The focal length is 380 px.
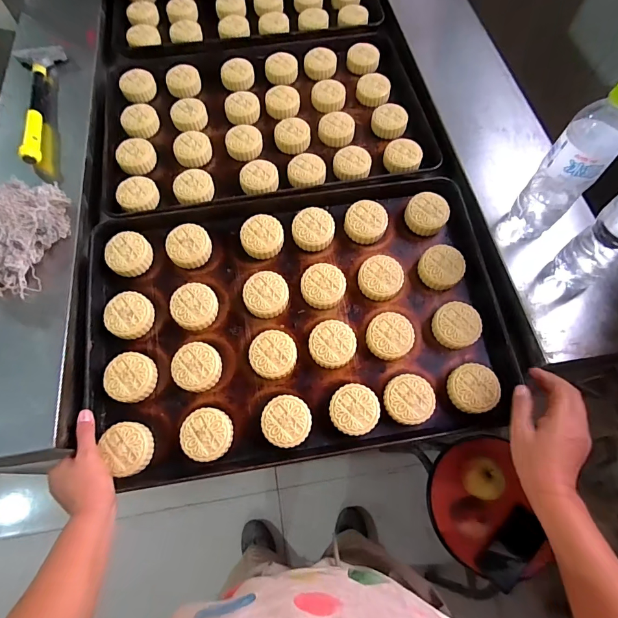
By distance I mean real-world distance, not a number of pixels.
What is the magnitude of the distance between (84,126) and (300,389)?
631 millimetres

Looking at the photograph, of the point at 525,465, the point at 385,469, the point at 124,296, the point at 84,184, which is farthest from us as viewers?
the point at 385,469

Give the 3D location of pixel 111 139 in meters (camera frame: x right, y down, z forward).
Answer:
(-0.367, -0.315, 0.705)

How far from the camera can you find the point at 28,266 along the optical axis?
0.564m

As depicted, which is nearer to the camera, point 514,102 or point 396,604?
point 396,604

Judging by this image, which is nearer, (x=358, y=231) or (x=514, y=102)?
(x=358, y=231)

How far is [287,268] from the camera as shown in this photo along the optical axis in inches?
23.54

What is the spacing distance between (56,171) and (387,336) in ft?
2.181

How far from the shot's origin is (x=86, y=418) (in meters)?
0.497

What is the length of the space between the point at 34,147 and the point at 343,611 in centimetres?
80.8

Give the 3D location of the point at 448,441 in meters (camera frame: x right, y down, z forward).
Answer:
(0.333, 0.314, 0.900)

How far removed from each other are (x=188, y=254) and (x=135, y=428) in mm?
260

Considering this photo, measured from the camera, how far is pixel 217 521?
3.872 ft

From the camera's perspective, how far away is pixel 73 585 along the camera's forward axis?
0.362 m

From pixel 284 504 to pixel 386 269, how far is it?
38.86 inches

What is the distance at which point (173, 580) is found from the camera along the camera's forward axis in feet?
3.565

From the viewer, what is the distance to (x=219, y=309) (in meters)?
0.586

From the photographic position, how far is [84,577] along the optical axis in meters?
0.374

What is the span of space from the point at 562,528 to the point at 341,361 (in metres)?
0.297

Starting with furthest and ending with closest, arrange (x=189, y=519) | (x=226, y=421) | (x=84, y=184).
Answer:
(x=189, y=519), (x=84, y=184), (x=226, y=421)

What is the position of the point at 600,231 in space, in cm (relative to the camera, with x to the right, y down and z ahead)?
(35.3, -9.4, 45.9)

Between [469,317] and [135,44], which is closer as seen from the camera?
[469,317]

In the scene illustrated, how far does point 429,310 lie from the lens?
58.4cm
